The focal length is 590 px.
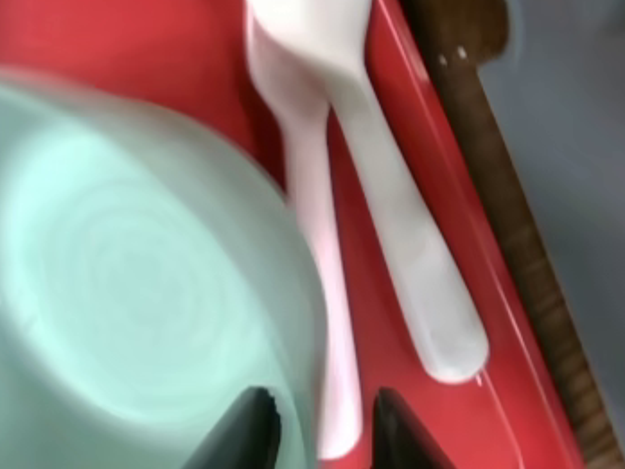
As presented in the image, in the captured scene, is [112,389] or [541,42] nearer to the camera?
[541,42]

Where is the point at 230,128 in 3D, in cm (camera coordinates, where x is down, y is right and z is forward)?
(-3.1, -2.4, 16.8)

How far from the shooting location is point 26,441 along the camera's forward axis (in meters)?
0.15

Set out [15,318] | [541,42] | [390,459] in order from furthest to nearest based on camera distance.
[15,318] > [541,42] > [390,459]

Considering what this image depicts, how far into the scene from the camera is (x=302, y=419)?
0.13 meters

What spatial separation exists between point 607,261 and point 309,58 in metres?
0.10

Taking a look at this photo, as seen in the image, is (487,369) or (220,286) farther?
(487,369)

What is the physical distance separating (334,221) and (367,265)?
1.9 cm

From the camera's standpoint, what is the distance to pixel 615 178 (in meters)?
0.14

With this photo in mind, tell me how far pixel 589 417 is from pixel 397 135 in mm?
125

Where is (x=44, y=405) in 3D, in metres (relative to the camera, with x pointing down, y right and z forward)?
(0.046, -0.073, 0.161)

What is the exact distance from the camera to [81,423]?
6.40 inches

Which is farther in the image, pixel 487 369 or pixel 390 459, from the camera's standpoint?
pixel 487 369

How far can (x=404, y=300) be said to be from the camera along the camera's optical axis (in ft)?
0.59

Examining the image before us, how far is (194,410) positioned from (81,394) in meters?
0.03

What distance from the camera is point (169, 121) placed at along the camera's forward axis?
0.16m

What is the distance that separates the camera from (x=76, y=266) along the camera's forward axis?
16.2cm

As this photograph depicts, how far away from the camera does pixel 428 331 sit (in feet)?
0.59

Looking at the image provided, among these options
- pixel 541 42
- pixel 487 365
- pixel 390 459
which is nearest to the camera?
pixel 390 459

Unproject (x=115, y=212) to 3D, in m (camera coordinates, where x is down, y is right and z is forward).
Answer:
(-0.006, -0.053, 0.160)

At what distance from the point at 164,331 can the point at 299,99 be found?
7.4 centimetres

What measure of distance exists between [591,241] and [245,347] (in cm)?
10.1

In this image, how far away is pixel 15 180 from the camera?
0.15m
